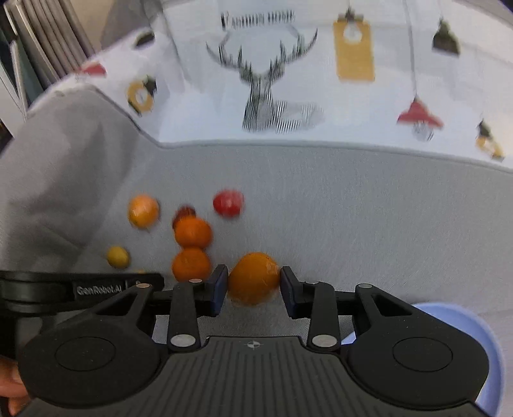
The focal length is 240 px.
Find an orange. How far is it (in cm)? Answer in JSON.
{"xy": [253, 277], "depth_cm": 13.6}
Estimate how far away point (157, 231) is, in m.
0.271
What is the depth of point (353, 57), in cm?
29.4
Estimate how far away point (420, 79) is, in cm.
26.7
